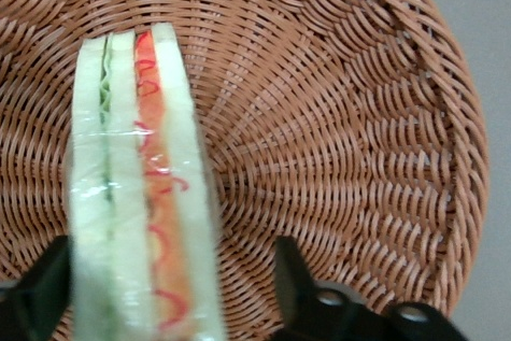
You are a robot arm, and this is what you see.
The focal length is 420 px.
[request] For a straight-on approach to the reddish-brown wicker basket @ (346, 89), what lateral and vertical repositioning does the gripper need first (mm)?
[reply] right by 88, up by 55
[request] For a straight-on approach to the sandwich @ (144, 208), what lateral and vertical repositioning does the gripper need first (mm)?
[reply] left by 12, up by 20
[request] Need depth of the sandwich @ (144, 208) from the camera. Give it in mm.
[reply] 154
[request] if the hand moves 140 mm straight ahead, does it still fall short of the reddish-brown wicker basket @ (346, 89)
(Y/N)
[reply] N
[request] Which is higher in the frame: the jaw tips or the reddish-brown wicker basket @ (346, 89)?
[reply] the reddish-brown wicker basket @ (346, 89)
